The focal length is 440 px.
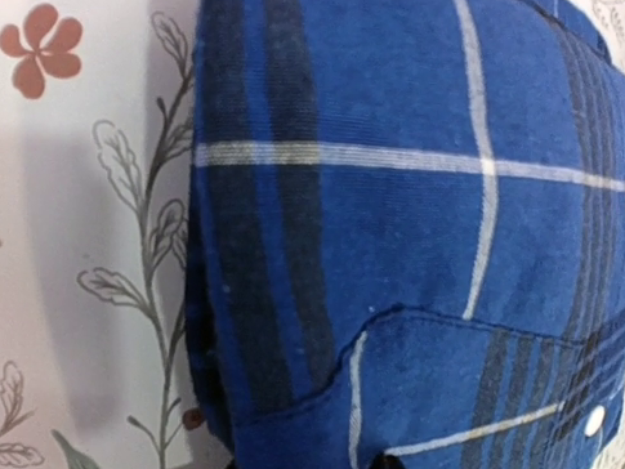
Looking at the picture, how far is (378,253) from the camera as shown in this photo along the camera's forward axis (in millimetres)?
77

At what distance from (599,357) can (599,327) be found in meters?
0.014

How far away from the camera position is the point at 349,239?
7.3 centimetres

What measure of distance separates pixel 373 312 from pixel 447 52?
5.3cm

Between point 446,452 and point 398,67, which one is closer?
point 398,67

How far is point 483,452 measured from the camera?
10.1 centimetres

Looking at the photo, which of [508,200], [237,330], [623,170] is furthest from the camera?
[623,170]

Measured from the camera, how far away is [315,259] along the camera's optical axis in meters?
0.070

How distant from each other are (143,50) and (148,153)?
0.79 inches

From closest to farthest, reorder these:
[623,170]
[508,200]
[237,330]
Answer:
[237,330] < [508,200] < [623,170]

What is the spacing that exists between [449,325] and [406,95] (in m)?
0.047

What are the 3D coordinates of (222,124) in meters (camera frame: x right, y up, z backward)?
(-0.013, 0.016, -0.063)

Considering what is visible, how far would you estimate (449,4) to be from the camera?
80 millimetres

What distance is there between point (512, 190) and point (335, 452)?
65 mm

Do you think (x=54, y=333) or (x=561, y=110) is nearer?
(x=54, y=333)

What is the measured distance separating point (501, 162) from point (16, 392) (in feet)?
0.349

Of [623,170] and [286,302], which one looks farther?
[623,170]

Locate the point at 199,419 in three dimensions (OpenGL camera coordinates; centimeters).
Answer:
(-2.4, -3.9, -8.6)

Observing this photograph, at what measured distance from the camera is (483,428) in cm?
10.0

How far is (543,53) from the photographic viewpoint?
9.4cm

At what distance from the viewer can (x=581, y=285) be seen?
0.109 m

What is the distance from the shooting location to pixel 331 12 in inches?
2.66

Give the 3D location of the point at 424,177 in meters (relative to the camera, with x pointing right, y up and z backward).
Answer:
(0.020, 0.010, -0.078)
